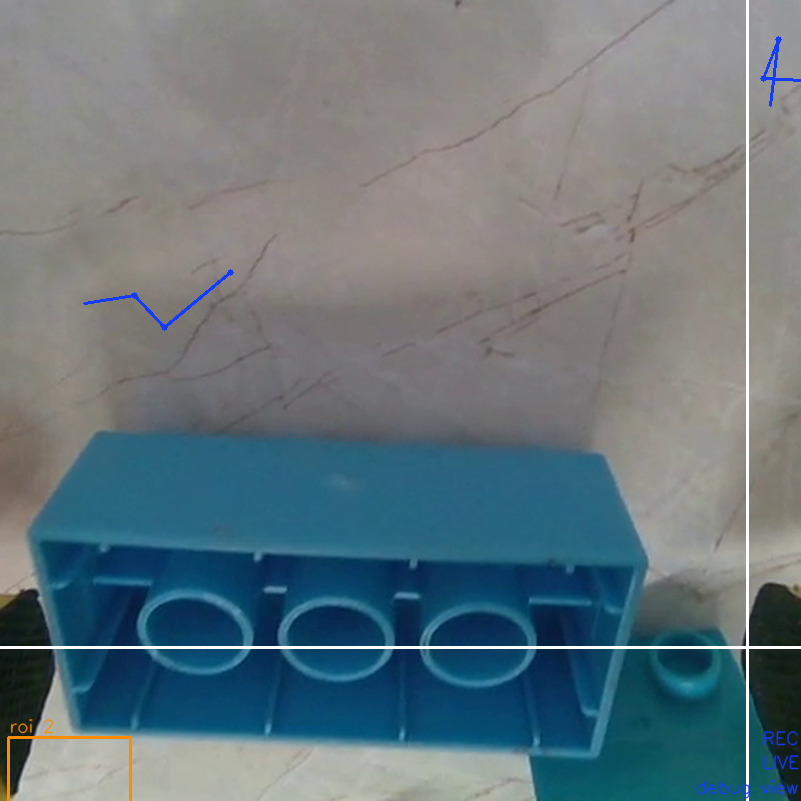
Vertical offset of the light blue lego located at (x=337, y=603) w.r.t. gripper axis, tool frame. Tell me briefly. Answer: Just 1.4 centimetres up.
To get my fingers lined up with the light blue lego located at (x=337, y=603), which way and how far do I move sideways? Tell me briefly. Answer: 0.6 centimetres to the left.
